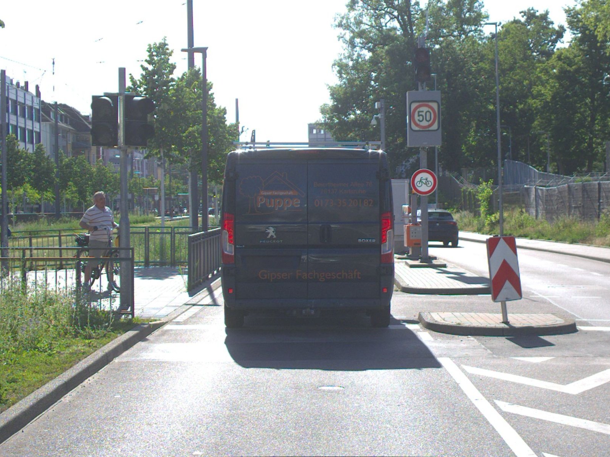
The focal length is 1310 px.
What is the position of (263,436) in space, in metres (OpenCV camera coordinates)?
(-0.28, 1.37, 8.67)

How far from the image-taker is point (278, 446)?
820 cm

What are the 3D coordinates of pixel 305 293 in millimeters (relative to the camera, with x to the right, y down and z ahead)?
(10, 717, 14615)

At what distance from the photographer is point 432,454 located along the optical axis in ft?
26.2

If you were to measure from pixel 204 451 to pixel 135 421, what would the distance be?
1209 mm

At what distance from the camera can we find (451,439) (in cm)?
856

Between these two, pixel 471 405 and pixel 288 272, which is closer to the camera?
pixel 471 405

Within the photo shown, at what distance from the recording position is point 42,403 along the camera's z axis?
9.34 meters

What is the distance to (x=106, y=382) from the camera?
11066 mm

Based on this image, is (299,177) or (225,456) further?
(299,177)

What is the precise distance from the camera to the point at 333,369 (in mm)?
12112

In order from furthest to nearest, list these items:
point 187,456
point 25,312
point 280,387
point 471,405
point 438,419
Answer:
point 25,312, point 280,387, point 471,405, point 438,419, point 187,456

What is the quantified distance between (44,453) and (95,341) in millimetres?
5997

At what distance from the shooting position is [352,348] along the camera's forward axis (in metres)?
13.6

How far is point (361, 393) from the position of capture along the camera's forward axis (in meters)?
10.4

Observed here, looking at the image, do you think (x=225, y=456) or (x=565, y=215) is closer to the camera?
(x=225, y=456)

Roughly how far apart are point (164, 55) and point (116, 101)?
51.7 ft

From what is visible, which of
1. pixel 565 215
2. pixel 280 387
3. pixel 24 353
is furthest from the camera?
pixel 565 215

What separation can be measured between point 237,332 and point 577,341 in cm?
392

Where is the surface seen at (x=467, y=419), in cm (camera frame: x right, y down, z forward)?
(115, 135, 927)

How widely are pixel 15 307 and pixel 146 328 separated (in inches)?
63.5

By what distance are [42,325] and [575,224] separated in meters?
41.8

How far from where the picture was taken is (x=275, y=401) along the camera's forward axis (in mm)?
10102
